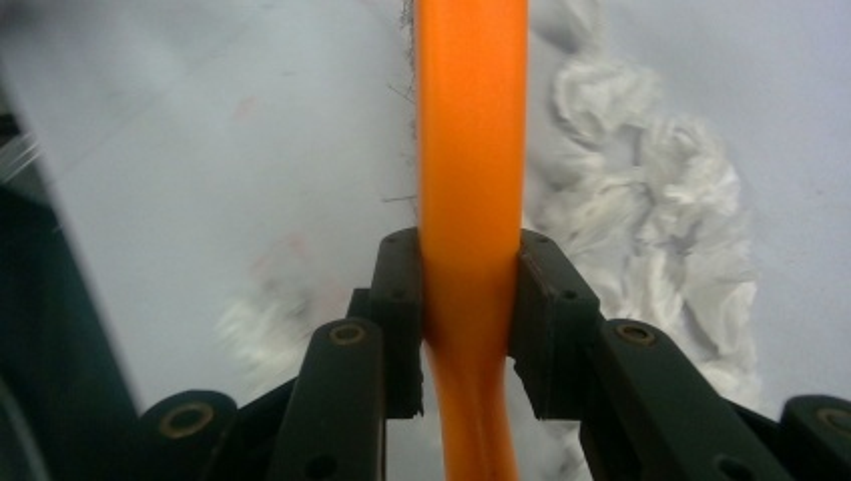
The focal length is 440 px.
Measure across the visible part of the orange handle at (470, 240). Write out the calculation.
Real size ≈ 2.1 cm
Edge pixels: (422, 240), (518, 240)
Size in the image = 518 − 422 = 96 px
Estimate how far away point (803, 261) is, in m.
0.151
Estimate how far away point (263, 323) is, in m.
0.196
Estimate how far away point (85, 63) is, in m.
0.243
